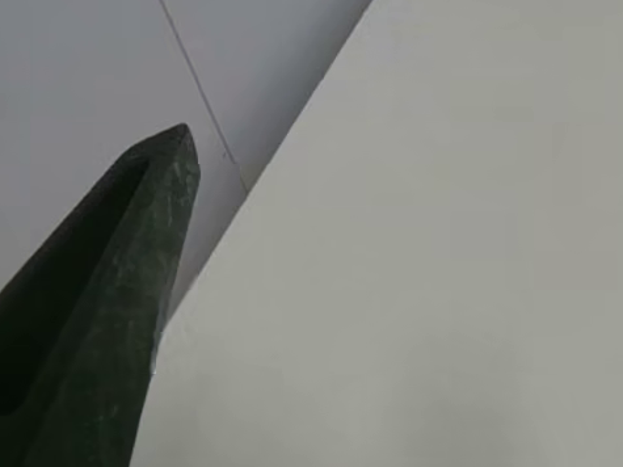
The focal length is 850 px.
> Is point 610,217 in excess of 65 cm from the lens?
No
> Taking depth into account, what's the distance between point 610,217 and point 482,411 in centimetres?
10.2
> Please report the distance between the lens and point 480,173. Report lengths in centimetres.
37.5
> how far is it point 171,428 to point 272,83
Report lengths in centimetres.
18.7
